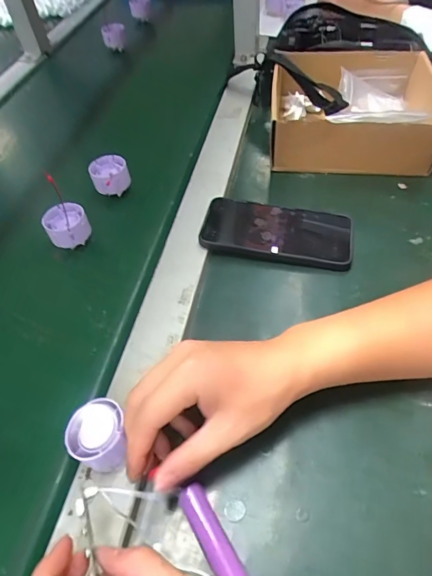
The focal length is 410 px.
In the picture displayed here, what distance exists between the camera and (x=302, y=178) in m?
0.520

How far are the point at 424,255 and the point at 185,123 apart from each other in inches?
26.60

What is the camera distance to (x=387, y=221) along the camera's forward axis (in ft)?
1.539

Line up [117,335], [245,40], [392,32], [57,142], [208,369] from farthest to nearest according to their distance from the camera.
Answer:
[57,142] → [245,40] → [392,32] → [117,335] → [208,369]

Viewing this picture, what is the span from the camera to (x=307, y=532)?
0.915 feet

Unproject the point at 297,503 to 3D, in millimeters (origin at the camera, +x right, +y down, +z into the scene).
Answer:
(59, 155, 291)

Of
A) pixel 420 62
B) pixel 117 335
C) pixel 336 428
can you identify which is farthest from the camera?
pixel 420 62

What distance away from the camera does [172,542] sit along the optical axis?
289 millimetres

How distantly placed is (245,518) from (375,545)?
0.088 m

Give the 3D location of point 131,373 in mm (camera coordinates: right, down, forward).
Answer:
(-74, 75, 356)

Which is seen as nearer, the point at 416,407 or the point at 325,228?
the point at 416,407

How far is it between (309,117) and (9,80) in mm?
570

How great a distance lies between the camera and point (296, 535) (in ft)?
0.912

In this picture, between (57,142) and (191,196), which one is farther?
(57,142)

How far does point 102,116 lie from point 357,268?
699mm

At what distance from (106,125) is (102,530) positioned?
0.824 metres

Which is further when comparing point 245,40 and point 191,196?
point 245,40

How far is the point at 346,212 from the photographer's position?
18.97 inches

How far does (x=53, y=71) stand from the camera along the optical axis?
0.796 m

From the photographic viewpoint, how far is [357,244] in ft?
1.463

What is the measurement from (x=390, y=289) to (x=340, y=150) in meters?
0.191

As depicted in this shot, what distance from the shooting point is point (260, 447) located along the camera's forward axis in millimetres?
315

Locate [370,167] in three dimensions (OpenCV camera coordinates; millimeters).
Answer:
(193, -151, 508)
